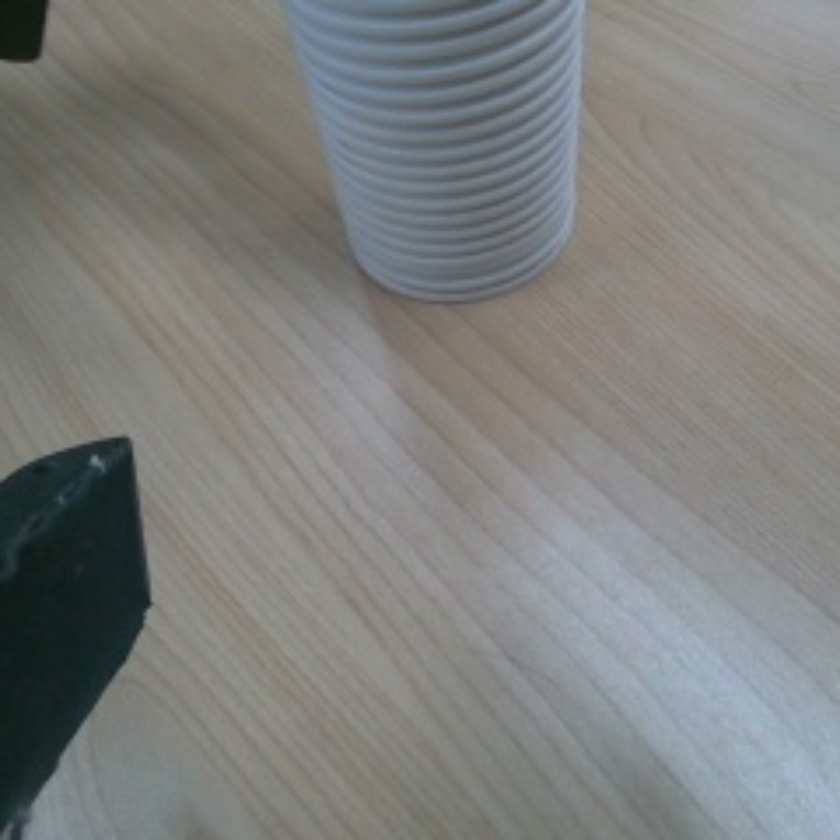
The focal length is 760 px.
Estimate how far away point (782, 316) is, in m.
0.21
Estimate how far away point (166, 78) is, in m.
0.31
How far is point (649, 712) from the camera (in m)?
0.16
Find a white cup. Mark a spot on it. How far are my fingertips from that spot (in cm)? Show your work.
Where the fingertips would meet: pixel (495, 478), depth ~ 11.2 cm
White cup: pixel (439, 78), depth ~ 16.2 cm
Ahead = object depth - fingertip depth = 16.2 - 11.2 = 5.0 cm
Right of the fingertips ~ -0.8 cm
Down from the fingertips ~ -8.2 cm
Straight-line distance = sqrt(ahead**2 + right**2 + down**2) = sqrt(5.0**2 + (-0.8)**2 + (-8.2)**2) = 9.6 cm
